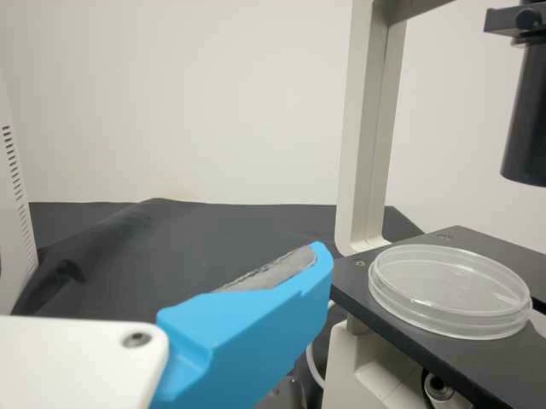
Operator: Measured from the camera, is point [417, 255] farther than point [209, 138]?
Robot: Nope
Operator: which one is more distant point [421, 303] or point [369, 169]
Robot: Point [369, 169]
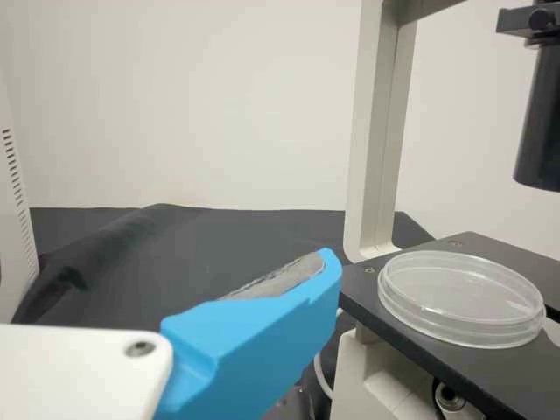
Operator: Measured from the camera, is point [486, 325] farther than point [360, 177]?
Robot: Nope
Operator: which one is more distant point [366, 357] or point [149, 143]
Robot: Point [149, 143]
